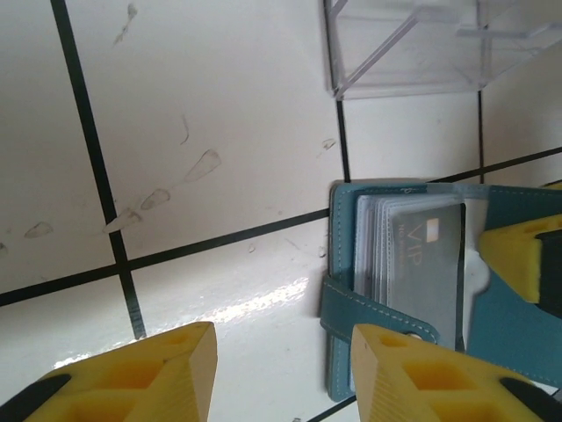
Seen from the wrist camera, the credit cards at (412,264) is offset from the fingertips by 62 millimetres right.
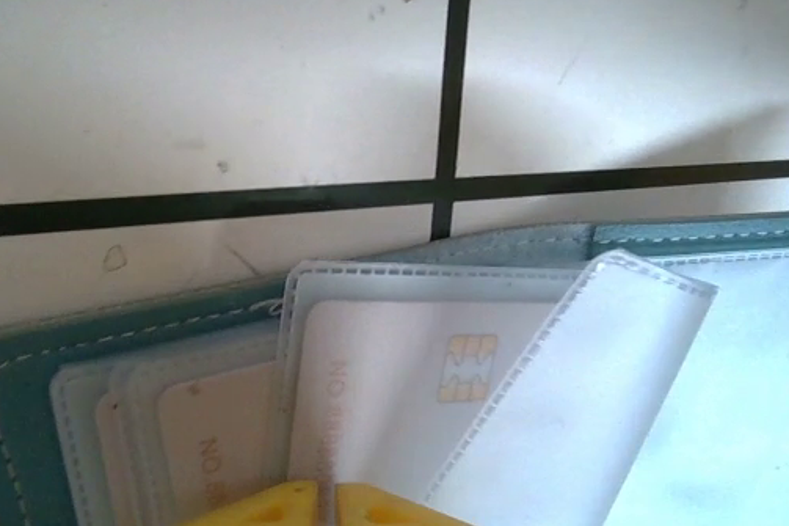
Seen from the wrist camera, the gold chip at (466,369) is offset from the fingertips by 23 millimetres right.
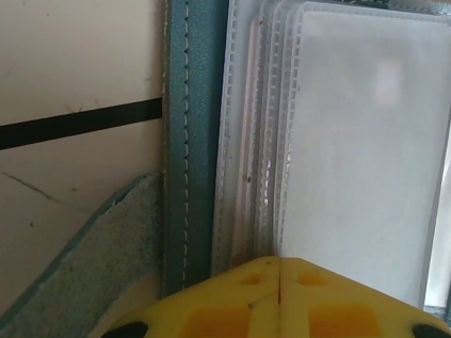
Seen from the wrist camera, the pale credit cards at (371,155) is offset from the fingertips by 21 millimetres right.
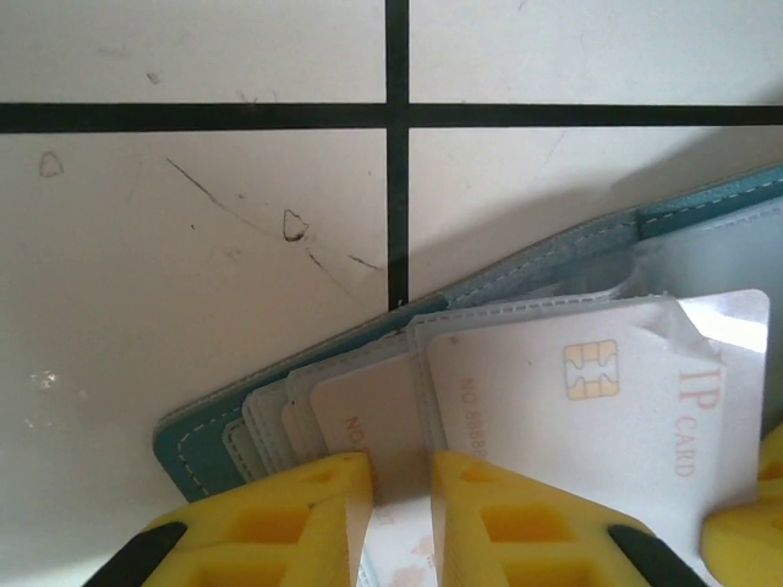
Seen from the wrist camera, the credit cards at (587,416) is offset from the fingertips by 34 millimetres right.
